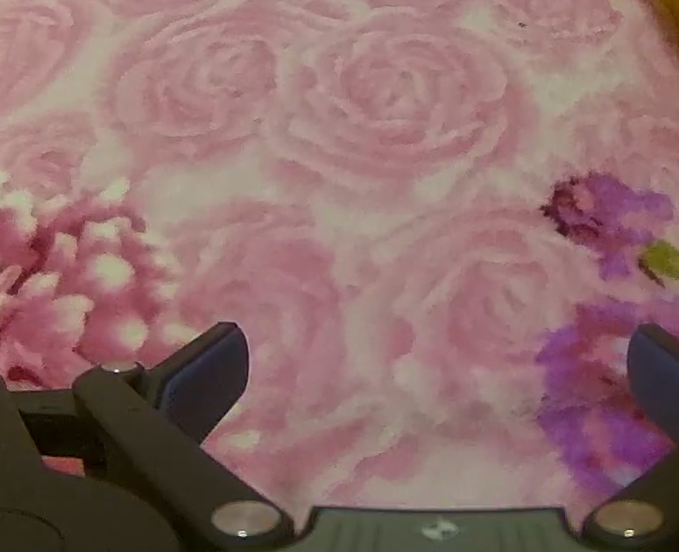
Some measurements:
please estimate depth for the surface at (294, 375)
22.4 cm
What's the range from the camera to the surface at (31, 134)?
29.8 cm
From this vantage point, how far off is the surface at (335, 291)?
24.5 cm
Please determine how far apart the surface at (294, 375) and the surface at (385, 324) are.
3.8 cm
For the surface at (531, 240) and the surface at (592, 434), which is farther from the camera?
The surface at (531, 240)
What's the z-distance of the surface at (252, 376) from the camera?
22.4 cm
